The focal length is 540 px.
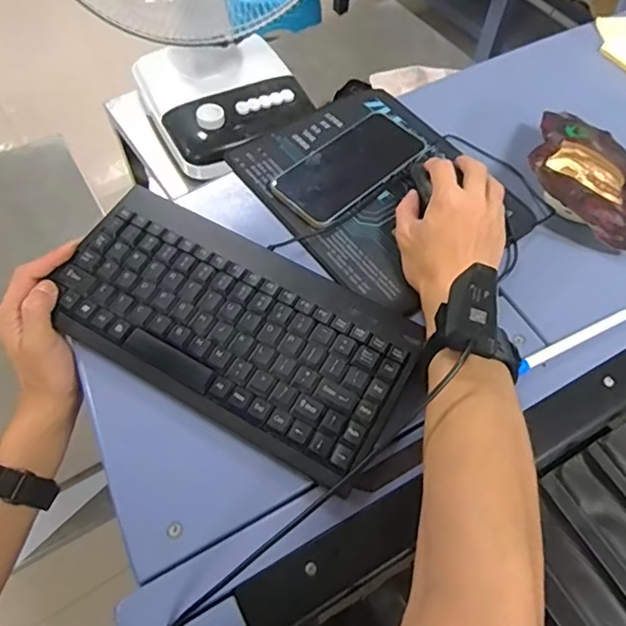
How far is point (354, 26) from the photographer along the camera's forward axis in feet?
3.949

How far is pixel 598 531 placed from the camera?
0.387m

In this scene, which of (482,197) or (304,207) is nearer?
(482,197)

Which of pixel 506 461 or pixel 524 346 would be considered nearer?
pixel 506 461

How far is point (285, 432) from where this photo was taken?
1.254 feet

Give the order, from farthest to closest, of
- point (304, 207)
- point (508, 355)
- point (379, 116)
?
point (379, 116)
point (304, 207)
point (508, 355)

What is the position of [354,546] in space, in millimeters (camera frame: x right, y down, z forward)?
(28, 158, 364)

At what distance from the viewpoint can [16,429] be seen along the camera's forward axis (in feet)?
1.383

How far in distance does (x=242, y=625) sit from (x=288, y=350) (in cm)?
18.5

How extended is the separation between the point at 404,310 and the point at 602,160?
26.9 centimetres

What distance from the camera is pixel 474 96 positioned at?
24.15 inches

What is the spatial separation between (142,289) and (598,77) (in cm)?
57.2

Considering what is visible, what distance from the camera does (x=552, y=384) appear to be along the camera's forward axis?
0.432 m

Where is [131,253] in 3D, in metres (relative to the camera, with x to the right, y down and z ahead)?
(-0.151, -0.049, 0.447)

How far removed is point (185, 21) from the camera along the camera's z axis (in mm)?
875

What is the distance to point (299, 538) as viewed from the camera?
0.362 meters

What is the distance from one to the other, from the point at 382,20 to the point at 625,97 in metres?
0.760

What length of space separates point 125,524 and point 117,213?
0.253m

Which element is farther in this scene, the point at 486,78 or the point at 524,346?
the point at 486,78

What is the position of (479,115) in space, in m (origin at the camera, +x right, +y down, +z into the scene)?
(0.188, -0.224, 0.609)

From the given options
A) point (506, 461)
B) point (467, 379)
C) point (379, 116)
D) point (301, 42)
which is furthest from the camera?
point (301, 42)

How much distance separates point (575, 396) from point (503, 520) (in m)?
0.218

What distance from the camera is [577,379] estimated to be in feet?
1.434
